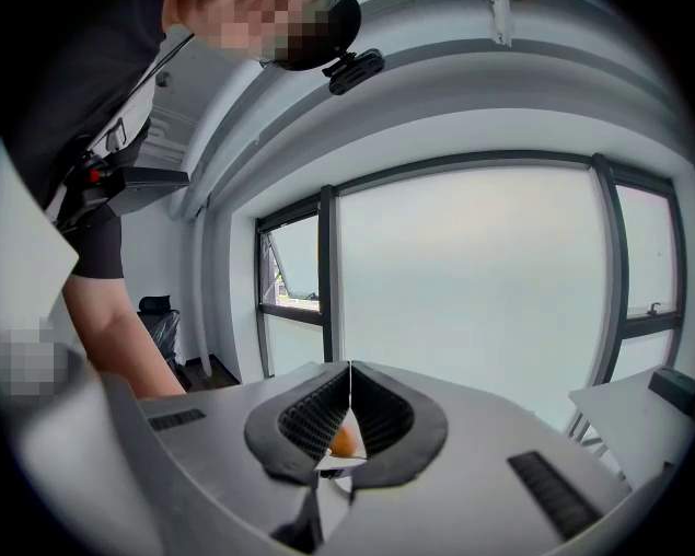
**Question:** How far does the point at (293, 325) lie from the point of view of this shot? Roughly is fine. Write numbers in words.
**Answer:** one hundred thirty-two centimetres

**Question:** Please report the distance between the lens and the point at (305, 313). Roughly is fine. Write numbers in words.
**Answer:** one hundred fourteen centimetres

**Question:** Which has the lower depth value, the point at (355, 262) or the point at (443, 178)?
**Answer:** the point at (443, 178)

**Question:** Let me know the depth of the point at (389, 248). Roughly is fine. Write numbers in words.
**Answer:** ninety centimetres

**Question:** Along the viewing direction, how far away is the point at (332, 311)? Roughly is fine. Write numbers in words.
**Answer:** one hundred two centimetres

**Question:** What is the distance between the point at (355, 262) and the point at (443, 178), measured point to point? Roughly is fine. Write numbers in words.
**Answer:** sixty-eight centimetres

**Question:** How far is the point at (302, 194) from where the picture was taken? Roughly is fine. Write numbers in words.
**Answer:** one hundred seven centimetres

